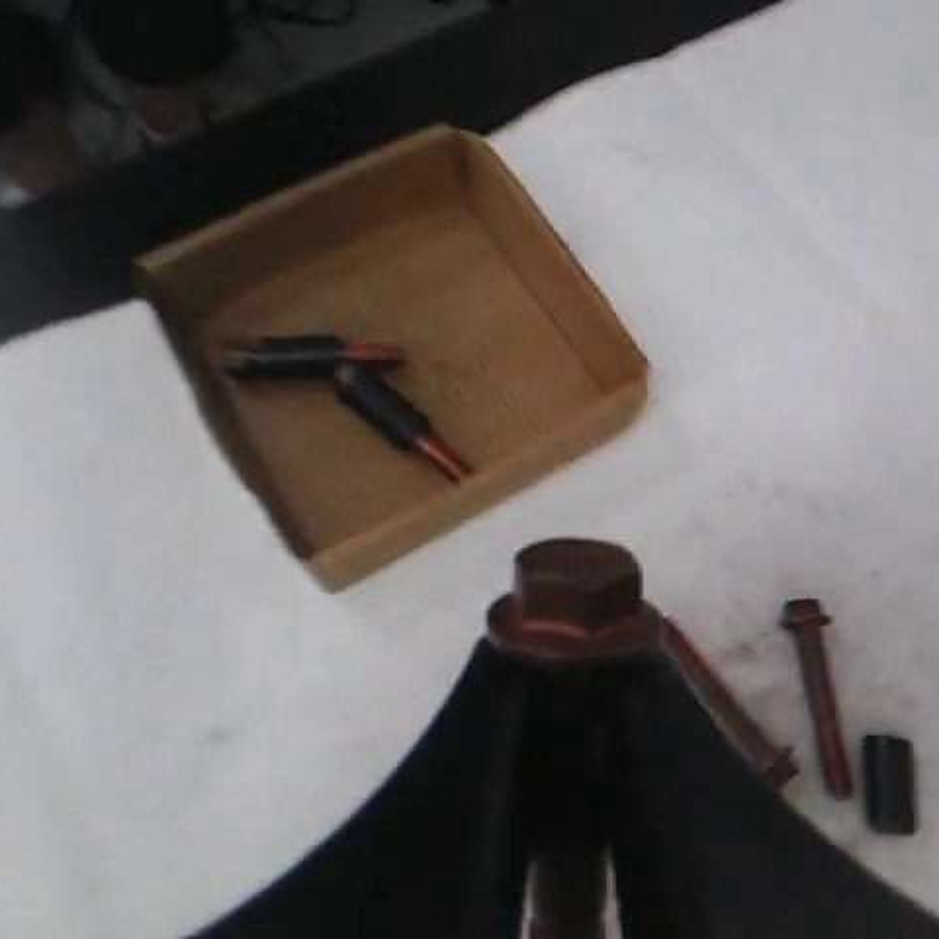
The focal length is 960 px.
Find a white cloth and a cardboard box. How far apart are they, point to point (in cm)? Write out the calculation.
White cloth: pixel (877, 225), depth ~ 48.7 cm
Cardboard box: pixel (417, 245), depth ~ 46.5 cm
Gap in the image plane ~ 22.8 cm
Depth gap = 48.7 - 46.5 = 2.2 cm
Total distance = sqrt(gap in the image plane**2 + depth gap**2) = sqrt(22.8**2 + 2.2**2) = 22.9 cm
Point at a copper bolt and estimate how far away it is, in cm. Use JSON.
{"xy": [803, 621], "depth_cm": 39.1}
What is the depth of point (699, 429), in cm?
43.5
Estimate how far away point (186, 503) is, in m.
0.41
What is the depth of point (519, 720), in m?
0.09
